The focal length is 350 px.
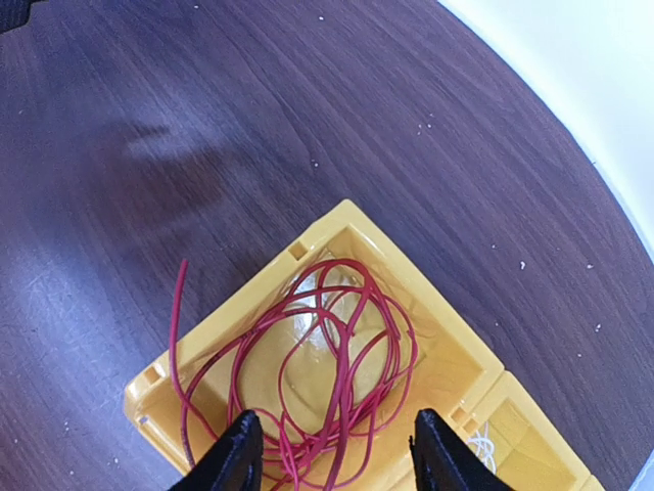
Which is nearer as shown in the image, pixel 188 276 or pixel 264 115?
pixel 188 276

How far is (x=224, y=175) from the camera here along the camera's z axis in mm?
235

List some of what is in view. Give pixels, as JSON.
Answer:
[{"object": "red cable", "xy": [342, 307]}]

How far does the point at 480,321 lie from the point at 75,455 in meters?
0.33

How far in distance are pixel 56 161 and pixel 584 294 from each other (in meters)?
0.47

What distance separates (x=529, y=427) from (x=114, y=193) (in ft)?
1.03

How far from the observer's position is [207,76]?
0.819ft

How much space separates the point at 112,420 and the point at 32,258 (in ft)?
0.46

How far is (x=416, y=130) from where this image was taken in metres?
0.26

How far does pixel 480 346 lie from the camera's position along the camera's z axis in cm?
15.4

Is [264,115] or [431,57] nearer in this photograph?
[264,115]

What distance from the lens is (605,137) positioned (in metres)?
0.28

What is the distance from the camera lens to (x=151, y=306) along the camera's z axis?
0.693 feet

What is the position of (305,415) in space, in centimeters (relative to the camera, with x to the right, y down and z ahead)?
(-1.8, 11.4, 21.0)

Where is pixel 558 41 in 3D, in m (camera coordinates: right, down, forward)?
(0.226, -0.201, 0.254)

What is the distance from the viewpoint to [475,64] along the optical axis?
0.947ft

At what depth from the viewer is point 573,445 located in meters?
0.23
